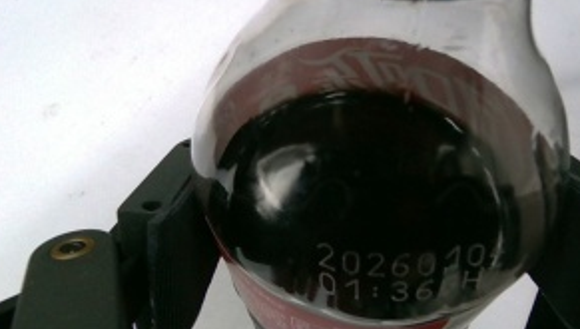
Operator: Which of the surface at (303, 58) and the surface at (58, 212) is the camera farther from?
Robot: surface at (58, 212)
Operator: Which of the surface at (154, 268) and the surface at (128, 126) is the camera farther from?
Robot: surface at (128, 126)
Operator: Which of the surface at (519, 126) and the surface at (216, 306) is the camera farther from?
Robot: surface at (216, 306)
